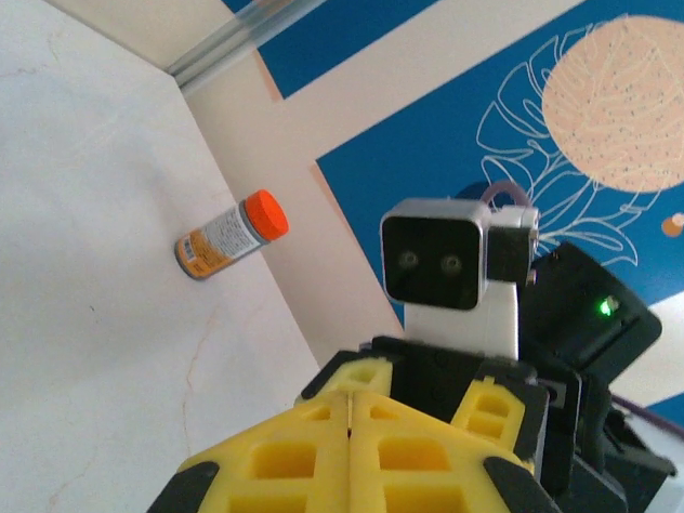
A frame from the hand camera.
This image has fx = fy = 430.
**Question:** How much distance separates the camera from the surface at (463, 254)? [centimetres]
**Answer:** 16.8 centimetres

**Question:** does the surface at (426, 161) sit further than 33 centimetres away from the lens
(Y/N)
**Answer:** Y

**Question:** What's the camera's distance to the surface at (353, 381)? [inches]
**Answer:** 6.4 inches

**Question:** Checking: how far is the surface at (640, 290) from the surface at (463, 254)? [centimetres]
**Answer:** 56.0 centimetres

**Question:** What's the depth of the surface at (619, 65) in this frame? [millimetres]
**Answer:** 580 millimetres

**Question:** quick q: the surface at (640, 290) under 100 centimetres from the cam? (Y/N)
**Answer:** Y

